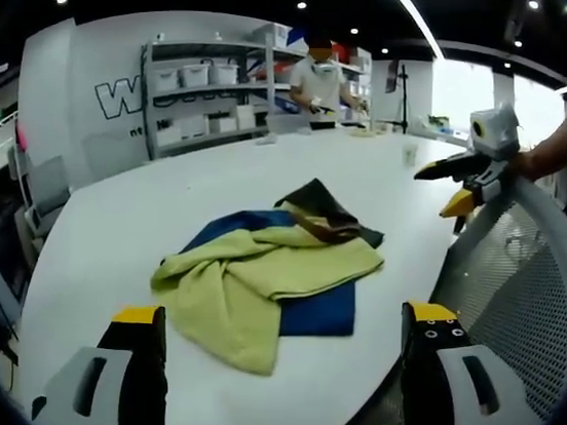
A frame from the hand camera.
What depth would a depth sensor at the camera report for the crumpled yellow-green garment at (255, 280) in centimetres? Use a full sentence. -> Looking through the camera, the crumpled yellow-green garment at (255, 280) is about 24.4 cm away.
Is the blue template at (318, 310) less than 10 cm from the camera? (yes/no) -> No
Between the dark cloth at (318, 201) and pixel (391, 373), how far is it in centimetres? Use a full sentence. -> In the real scene, pixel (391, 373) and the dark cloth at (318, 201) are separated by 29.1 cm, point to point.
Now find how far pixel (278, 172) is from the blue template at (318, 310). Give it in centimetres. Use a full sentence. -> The 3D distance between the blue template at (318, 310) and pixel (278, 172) comes to 49.0 cm.
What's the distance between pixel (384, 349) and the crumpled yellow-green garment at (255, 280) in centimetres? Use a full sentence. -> The segment joining pixel (384, 349) and the crumpled yellow-green garment at (255, 280) has a length of 16.2 cm.
